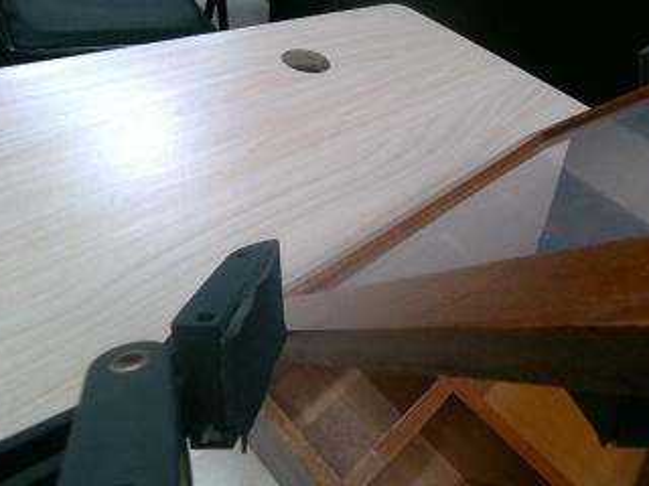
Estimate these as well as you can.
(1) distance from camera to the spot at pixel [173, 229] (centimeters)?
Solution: 28 centimeters
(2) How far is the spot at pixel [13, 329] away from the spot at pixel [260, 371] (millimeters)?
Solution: 196 millimeters
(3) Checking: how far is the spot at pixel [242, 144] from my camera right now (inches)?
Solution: 14 inches
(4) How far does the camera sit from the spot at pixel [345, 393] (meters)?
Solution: 0.22 meters
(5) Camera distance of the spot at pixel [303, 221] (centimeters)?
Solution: 30 centimeters
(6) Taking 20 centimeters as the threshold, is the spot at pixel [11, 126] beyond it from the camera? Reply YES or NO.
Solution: YES
